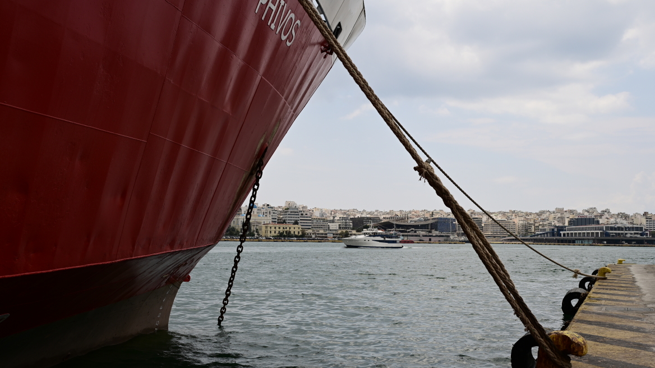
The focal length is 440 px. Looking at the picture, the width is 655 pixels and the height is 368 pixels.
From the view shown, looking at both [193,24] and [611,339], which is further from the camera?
[611,339]

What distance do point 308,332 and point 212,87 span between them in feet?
23.4

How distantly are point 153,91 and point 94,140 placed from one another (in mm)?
701

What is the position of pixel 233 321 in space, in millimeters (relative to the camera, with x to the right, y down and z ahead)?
(-2402, 3500, 11227)

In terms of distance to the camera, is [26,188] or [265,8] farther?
[265,8]

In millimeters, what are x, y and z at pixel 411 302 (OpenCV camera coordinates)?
(2941, 4141, 15492)

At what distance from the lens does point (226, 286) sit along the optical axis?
1956 cm

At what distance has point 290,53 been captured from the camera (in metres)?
5.74

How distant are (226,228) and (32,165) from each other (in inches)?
177

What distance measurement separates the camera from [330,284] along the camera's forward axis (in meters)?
21.3

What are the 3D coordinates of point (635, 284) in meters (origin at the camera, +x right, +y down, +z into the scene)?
(7.87, 2.56, 11.28)

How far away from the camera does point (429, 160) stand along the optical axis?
155 inches

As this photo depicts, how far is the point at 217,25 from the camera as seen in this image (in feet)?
14.3

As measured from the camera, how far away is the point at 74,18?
327 centimetres

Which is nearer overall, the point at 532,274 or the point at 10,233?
the point at 10,233

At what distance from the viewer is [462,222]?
3588mm

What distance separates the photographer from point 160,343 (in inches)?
319

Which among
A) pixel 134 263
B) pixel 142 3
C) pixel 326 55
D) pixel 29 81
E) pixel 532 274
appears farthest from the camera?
pixel 532 274

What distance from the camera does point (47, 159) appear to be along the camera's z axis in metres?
3.31

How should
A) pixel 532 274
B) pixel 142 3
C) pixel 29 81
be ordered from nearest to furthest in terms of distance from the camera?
pixel 29 81
pixel 142 3
pixel 532 274

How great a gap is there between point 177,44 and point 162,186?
1.39m

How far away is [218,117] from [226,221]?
2560 millimetres

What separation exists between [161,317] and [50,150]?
5.64 m
